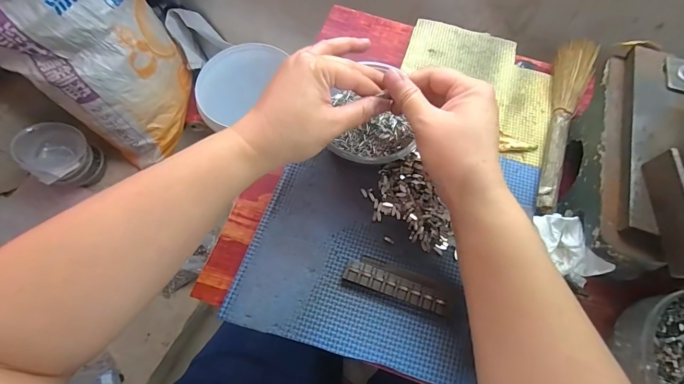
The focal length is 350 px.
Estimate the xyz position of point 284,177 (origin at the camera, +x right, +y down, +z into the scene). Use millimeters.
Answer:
(-58, -15, 355)

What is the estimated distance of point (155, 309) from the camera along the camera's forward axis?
2.987ft

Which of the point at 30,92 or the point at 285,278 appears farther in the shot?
the point at 30,92

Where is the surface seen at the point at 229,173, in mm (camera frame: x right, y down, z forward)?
(-79, -13, 244)

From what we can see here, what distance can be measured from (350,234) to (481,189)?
0.135m

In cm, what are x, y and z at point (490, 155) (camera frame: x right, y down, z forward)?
(10.3, -2.6, 24.2)

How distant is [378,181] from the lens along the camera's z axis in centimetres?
35.0

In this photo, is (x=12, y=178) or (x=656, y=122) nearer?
(x=656, y=122)

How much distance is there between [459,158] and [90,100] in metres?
0.808

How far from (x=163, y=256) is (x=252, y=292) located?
0.093 metres

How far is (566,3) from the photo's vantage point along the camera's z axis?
19.54 inches

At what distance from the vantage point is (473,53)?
1.412 feet

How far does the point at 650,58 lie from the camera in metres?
0.331

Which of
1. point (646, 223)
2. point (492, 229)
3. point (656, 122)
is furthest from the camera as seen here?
point (656, 122)

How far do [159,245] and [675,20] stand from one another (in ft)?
2.169

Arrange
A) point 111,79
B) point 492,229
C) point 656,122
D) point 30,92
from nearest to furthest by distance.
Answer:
1. point 492,229
2. point 656,122
3. point 111,79
4. point 30,92

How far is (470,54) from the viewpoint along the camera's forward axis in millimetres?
430

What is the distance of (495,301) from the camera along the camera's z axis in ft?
0.811

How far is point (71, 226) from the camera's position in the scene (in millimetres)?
219

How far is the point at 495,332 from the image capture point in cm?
24.9

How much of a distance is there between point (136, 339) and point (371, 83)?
3.087ft

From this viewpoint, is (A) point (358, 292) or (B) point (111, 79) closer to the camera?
(A) point (358, 292)

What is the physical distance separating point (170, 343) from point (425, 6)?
0.955 meters
